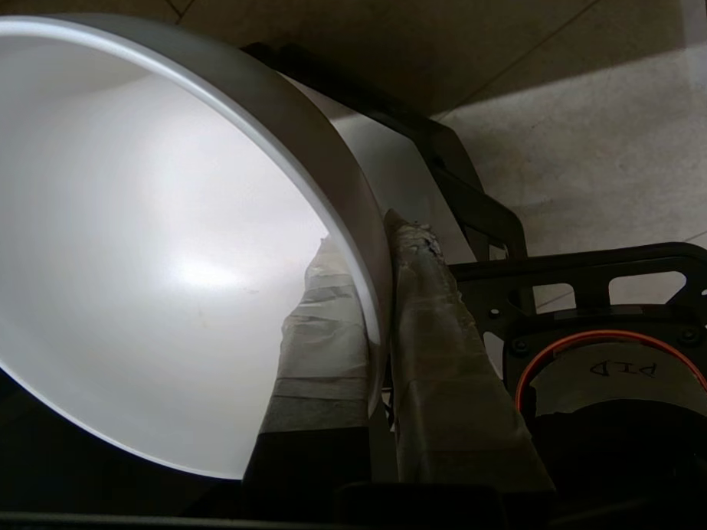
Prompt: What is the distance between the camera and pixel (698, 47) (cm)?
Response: 53.8 centimetres.

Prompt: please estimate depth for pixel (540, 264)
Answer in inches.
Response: 10.8 inches.

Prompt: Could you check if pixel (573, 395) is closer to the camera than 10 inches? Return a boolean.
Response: True

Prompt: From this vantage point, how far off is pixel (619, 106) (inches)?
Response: 23.2 inches.

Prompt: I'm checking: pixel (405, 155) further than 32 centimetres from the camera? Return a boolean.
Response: True

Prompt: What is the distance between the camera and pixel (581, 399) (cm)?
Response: 21.2 centimetres.

